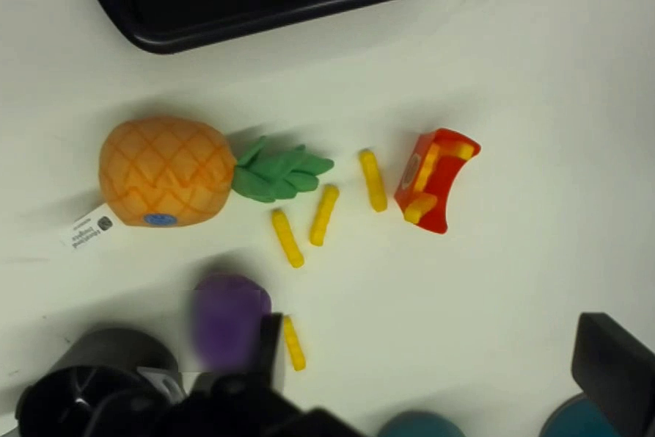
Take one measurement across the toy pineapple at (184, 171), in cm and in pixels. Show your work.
Real size ≈ 16.9 cm
Edges: (99, 171), (325, 171)
Apparent size = 325 − 99 = 226 px
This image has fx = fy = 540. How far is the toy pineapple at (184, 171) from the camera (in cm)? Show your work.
Distance = focal length × real size ÷ apparent size = 540 × 16.9 ÷ 226 = 40.4 cm
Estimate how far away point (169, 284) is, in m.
0.478
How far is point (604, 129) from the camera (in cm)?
48.1
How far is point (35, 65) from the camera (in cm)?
41.5
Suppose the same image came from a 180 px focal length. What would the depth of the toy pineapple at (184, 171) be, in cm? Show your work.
Distance = focal length × real size ÷ apparent size = 180 × 16.9 ÷ 226 = 13.5 cm
